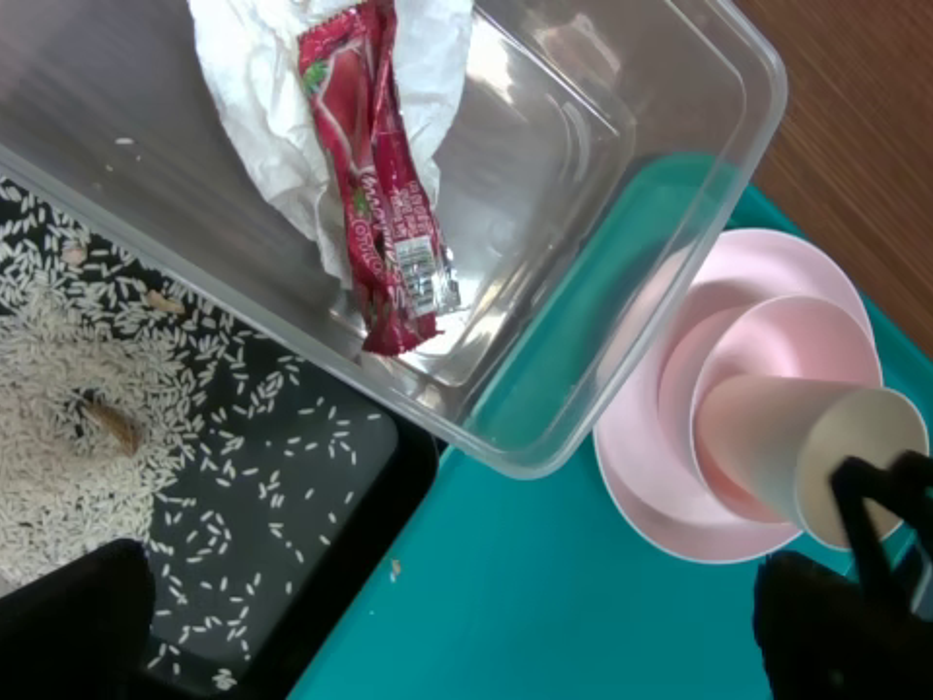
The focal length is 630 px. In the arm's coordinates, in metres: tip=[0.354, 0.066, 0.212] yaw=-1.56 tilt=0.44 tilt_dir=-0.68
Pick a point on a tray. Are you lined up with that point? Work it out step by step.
Tray: at (535, 605)
Going straight down, the gripper lands at: (324, 370)
Error right in the image ≈ 0.113 m
Error up in the image ≈ -0.134 m
Image right, in the arm's axes = (cos(yaw), sin(yaw)) = (cos(-1.56), sin(-1.56)) = (0.011, -1.000)
Image up, in the arm's axes = (-sin(yaw), cos(yaw)) = (1.000, 0.011)
Move = error right * image right + error up * image up = 0.113 * (0.011, -1.000) + (-0.134) * (1.000, 0.011) = (-0.133, -0.114) m
New position = tip + move = (0.354, 0.066) + (-0.133, -0.114) = (0.221, -0.048) m
Distance to move = sqrt((-0.133)^2 + (-0.114)^2) = 0.175 m
Lined up (within 0.02 m)? 0.175 >= 0.02, so no
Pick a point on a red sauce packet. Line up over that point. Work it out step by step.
Red sauce packet: at (348, 125)
Going straight down, the gripper lands at: (324, 370)
Error right in the image ≈ 0.007 m
Error up in the image ≈ 0.103 m
Image right, in the arm's axes = (cos(yaw), sin(yaw)) = (cos(-1.56), sin(-1.56)) = (0.011, -1.000)
Image up, in the arm's axes = (-sin(yaw), cos(yaw)) = (1.000, 0.011)
Move = error right * image right + error up * image up = 0.007 * (0.011, -1.000) + 0.103 * (1.000, 0.011) = (0.103, -0.006) m
New position = tip + move = (0.354, 0.066) + (0.103, -0.006) = (0.457, 0.060) m
Distance to move = sqrt(0.103^2 + (-0.006)^2) = 0.103 m
Lined up already (within 0.02 m)? 0.103 >= 0.02, so no
